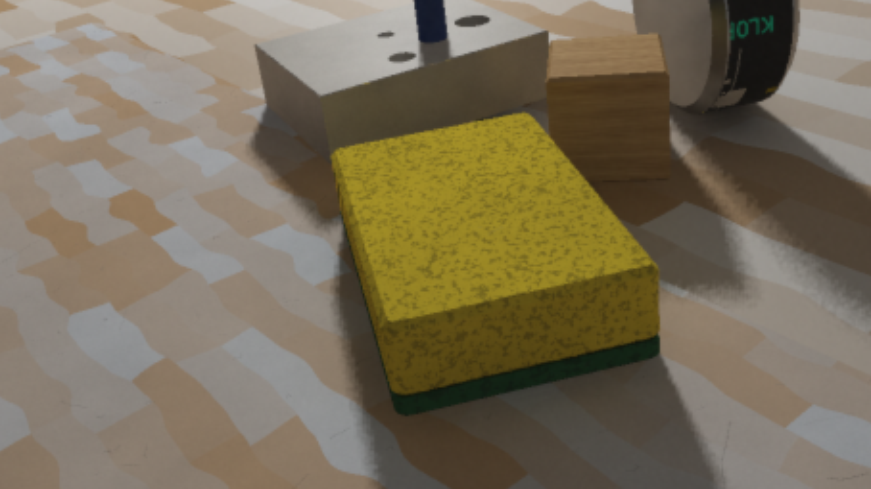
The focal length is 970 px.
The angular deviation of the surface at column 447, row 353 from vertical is 0°.
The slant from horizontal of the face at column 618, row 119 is 90°.
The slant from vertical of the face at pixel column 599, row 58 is 90°.
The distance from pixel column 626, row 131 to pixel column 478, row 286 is 4.7 inches.
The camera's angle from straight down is 59°.
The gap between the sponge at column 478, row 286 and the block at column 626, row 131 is 0.2 inches.
